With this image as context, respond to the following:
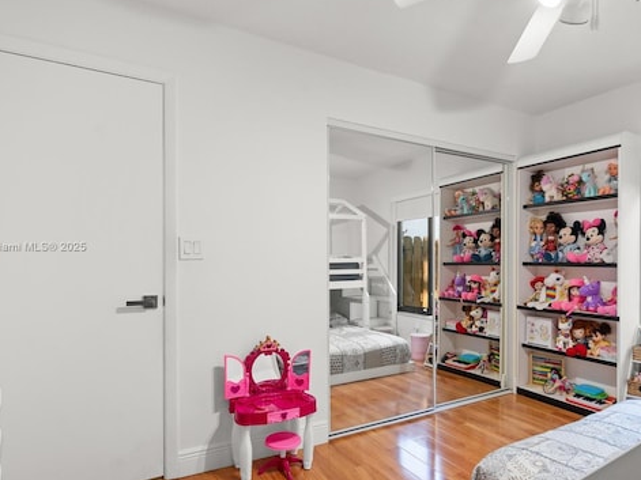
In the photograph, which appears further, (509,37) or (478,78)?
(478,78)

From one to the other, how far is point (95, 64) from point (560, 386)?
391 centimetres

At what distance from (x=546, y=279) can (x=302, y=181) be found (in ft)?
7.54

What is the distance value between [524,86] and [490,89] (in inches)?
10.2

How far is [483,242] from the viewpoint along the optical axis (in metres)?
3.71

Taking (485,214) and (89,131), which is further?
(485,214)

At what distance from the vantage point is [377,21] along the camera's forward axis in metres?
2.39

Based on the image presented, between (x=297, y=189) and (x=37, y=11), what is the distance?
1544mm

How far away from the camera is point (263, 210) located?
259 cm

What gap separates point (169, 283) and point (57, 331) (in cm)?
54

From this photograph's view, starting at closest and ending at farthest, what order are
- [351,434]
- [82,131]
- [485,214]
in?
[82,131] → [351,434] → [485,214]

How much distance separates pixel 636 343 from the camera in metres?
2.90

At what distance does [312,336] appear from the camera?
2.70 metres

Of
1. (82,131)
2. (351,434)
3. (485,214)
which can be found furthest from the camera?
(485,214)

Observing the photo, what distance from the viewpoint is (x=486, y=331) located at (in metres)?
3.69

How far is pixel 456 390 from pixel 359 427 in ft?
3.54

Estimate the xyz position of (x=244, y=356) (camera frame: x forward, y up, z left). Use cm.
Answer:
(250, -70, 45)

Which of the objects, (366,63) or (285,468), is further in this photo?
(366,63)

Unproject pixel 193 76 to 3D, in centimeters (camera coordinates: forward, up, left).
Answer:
(242, 92, 71)

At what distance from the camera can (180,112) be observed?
7.79 ft

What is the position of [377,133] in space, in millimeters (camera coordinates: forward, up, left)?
(2976, 761, -418)

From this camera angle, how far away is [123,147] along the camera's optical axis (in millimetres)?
2244

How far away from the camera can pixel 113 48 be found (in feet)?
7.35
